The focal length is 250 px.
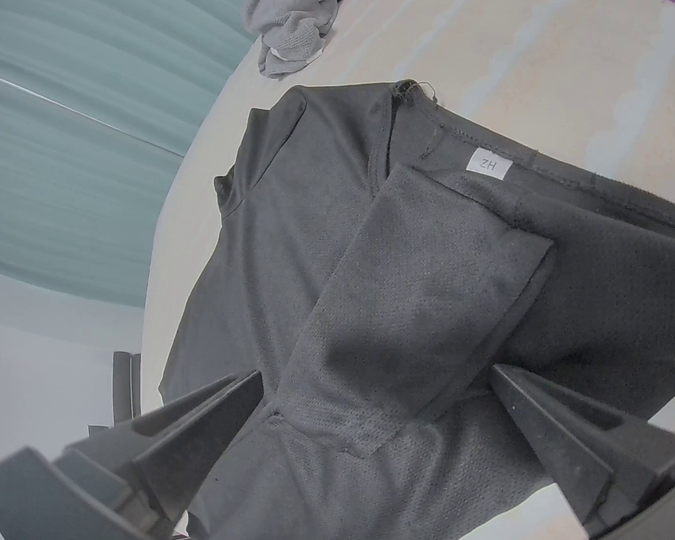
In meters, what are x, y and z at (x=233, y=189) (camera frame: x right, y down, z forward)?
(-0.134, -0.100, 0.303)

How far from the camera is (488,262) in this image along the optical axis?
81 mm

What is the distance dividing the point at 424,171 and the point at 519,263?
0.072 m

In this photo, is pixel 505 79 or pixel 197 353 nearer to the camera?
pixel 505 79

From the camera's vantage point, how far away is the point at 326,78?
227 millimetres

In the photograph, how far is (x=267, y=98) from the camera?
0.349 metres

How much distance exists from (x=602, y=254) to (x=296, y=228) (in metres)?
0.181

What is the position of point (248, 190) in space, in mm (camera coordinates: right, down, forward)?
(-103, -88, 273)

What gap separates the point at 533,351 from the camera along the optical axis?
0.074 metres

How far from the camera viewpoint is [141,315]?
200.3 cm

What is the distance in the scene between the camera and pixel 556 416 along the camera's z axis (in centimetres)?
4.8

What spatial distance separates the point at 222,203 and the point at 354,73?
0.224 metres

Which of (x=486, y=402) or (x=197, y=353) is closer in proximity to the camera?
(x=486, y=402)

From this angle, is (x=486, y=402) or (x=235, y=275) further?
(x=235, y=275)

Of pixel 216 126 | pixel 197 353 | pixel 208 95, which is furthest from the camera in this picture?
pixel 208 95

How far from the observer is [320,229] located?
171 millimetres

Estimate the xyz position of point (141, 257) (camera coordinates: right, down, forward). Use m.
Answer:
(-1.546, -0.068, 1.729)

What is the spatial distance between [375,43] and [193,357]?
0.424m

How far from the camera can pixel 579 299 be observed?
0.060m

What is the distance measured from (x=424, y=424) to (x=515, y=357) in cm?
4.5

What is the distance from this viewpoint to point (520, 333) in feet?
0.252

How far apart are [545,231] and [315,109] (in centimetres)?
21.2

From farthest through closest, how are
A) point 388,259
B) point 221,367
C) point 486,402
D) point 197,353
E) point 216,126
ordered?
point 216,126 → point 197,353 → point 221,367 → point 388,259 → point 486,402
